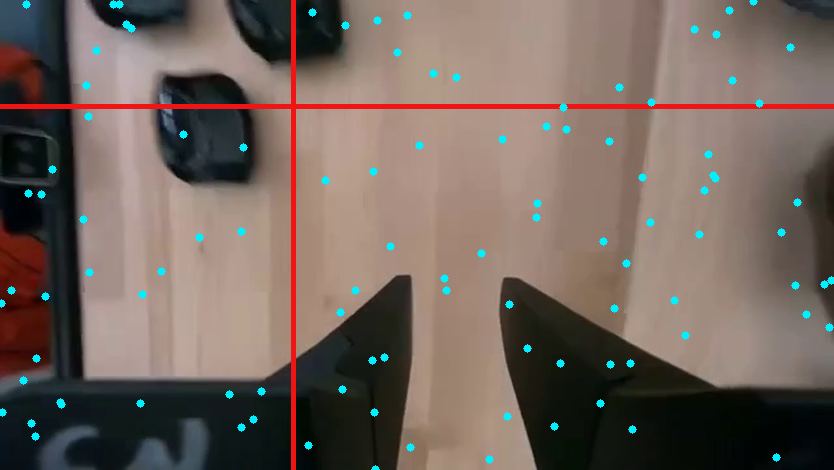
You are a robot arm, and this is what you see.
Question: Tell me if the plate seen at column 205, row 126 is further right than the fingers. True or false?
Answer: False.

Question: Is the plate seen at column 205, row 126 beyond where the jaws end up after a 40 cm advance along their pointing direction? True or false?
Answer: False.

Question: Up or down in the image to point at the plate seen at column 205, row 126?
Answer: Up.

